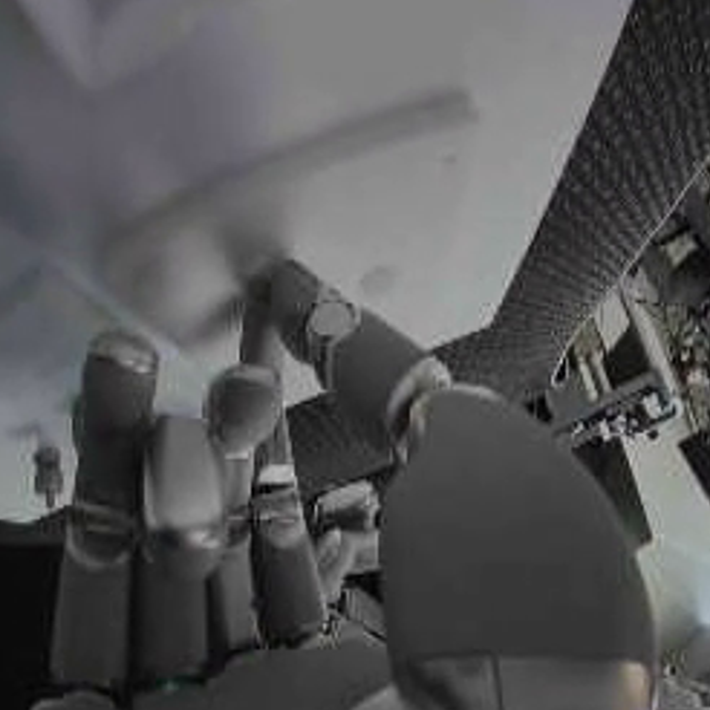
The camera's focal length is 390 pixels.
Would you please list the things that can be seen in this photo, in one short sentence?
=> There is a grey robotic hand, a pale surface, a blurry elongated shape, a dark textured strip and a cluttered background.
Which is nearest the camera out of the spot at (318, 44) and the spot at (295, 240)?
=> The spot at (318, 44).
Let me know the depth of the spot at (471, 30). (in cm) Don't use digits.
=> Eight centimetres.
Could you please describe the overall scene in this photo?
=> A grey, jointed robotic hand fills the lower part of the view, with its fingers reaching towards a pale, smooth surface. A blurry, elongated shape lies near the fingertips, and a dark, textured strip runs along the edge of the pale surface. The right side shows a cluttered background with various objects that are hard to make out.
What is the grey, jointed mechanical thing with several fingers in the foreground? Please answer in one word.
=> Hand
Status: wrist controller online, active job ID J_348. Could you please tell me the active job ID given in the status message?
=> The active job ID is J_348.
